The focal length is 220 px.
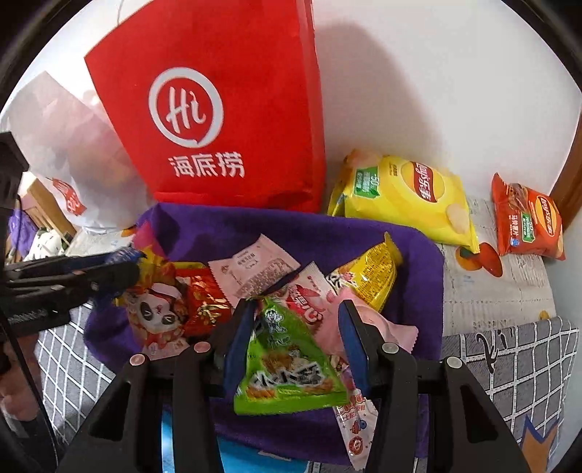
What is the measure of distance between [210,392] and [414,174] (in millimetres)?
274

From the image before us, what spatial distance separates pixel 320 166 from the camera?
22.2 cm

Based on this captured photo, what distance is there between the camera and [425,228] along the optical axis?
0.21 meters

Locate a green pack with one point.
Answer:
(287, 360)

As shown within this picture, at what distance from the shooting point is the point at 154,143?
18.6cm

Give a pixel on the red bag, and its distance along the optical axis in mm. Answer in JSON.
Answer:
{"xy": [218, 109], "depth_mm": 149}

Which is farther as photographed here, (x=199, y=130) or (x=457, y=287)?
(x=457, y=287)

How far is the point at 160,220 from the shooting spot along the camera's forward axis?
248mm

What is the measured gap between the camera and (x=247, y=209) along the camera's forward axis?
0.23 meters

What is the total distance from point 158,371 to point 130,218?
0.31 m

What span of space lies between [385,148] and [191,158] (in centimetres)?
24.0

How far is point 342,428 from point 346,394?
0.03m

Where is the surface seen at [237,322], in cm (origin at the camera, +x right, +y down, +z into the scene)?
(-2.6, 3.4, 9.5)

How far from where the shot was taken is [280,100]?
135 millimetres

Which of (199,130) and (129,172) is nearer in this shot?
(199,130)

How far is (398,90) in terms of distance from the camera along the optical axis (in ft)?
0.65

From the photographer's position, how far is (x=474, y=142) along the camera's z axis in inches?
8.34

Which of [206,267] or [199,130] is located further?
[206,267]

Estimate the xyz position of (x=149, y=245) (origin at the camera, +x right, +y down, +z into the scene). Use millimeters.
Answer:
(-139, -2, 181)
